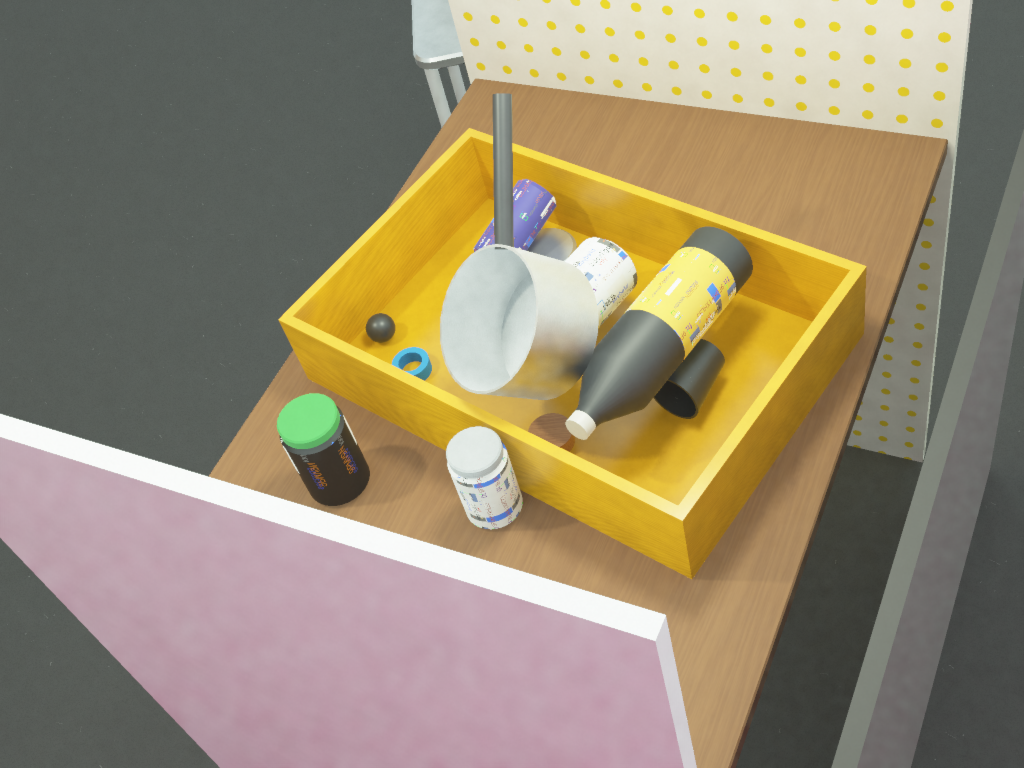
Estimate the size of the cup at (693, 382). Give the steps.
Real size ≈ 9.6 cm
Opposite edges: (670, 412), (719, 350)
Size in the image = √((719 - 670)² + (412 - 350)²) = 79 px
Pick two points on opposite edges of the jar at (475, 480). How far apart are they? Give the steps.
Real size ≈ 6.6 cm
Opposite edges: (456, 487), (512, 468)
Size in the image = √((512 - 456)² + (487 - 468)²) = 59 px
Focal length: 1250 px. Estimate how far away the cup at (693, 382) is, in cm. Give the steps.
Distance from the camera = focal length × real size / size in the image = 1250 × 9.6 / 79 = 151.9 cm
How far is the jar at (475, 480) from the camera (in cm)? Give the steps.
Distance from the camera = focal length × real size / size in the image = 1250 × 6.6 / 59 = 139.8 cm
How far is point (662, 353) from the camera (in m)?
1.41
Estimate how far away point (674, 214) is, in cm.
157.6
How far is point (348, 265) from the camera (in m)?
1.63
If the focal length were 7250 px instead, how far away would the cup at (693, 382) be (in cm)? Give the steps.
Distance from the camera = focal length × real size / size in the image = 7250 × 9.6 / 79 = 881.0 cm
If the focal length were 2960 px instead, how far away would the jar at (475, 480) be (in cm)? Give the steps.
Distance from the camera = focal length × real size / size in the image = 2960 × 6.6 / 59 = 331.1 cm
